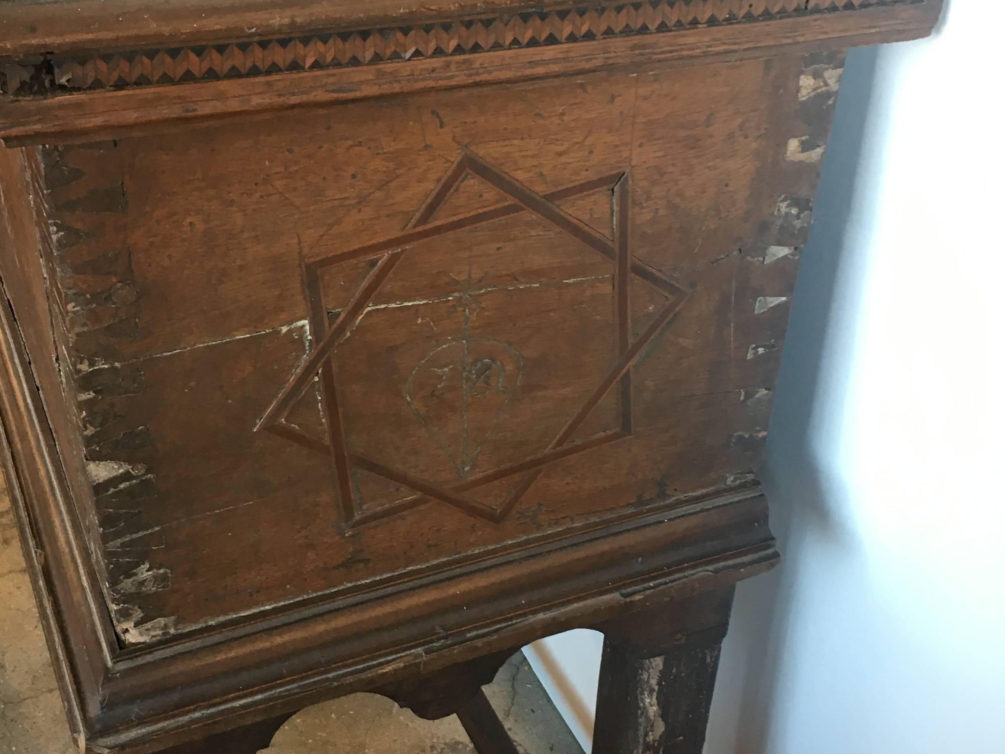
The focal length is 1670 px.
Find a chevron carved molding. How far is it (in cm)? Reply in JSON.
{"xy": [459, 37], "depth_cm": 78.6}
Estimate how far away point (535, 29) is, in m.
0.798
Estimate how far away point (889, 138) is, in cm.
96.5
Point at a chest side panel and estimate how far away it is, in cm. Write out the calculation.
Position in the image: (427, 325)
Opposite edges: (84, 424), (811, 200)
Size in the image = sqrt((811 - 84)^2 + (424 - 200)^2) = 761 px
Actual size: about 40.5 cm
Distance from the camera = focal length * actual size / size in the image = 1670 * 40.5 / 761 = 88.9 cm
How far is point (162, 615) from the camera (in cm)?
91.1
